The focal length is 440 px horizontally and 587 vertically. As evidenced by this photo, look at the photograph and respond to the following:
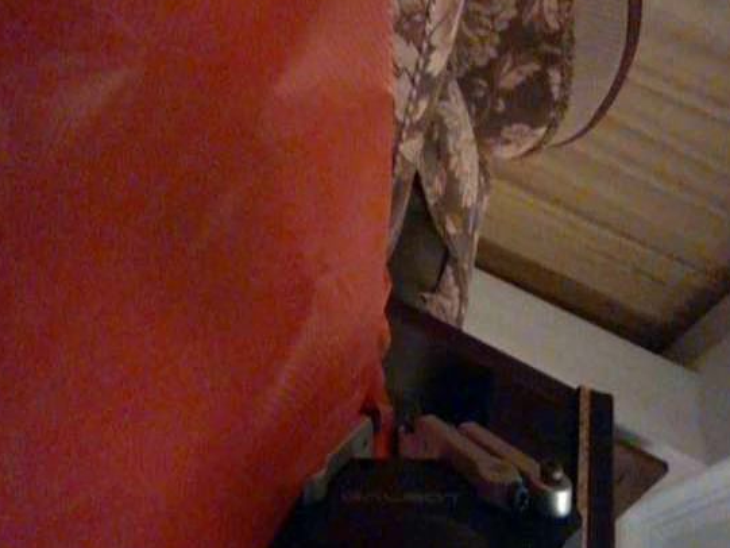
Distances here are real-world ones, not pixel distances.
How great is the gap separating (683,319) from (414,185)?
8.787 ft

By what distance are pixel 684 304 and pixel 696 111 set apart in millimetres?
1165

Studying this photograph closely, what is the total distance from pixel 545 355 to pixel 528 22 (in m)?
1.602

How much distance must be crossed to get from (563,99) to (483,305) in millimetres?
1257

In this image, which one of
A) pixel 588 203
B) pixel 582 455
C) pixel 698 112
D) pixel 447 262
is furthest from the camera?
pixel 588 203

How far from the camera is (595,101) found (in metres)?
1.683

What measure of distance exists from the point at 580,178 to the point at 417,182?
170.5 centimetres

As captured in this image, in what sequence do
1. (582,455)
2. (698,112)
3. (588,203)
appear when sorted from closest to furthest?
(582,455), (698,112), (588,203)

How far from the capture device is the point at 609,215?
2.610 meters

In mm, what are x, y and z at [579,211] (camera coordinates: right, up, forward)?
(1303, 287, 2648)

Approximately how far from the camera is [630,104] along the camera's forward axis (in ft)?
7.158

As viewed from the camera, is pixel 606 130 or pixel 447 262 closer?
pixel 447 262

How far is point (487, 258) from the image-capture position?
308.1cm

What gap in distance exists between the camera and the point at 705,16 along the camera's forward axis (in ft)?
6.152

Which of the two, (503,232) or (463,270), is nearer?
(463,270)

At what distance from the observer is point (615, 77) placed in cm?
161.4

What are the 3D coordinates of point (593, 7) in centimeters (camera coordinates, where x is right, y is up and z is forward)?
(76.9, 67.5, 145.7)

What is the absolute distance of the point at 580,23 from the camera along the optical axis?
58.29 inches

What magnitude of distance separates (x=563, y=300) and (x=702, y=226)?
0.882 m

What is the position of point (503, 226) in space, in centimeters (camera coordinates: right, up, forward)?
(91.4, 23.8, 287.9)

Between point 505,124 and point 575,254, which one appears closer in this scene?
point 505,124

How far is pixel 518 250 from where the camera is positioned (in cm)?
296.1

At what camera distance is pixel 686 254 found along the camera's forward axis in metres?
2.642
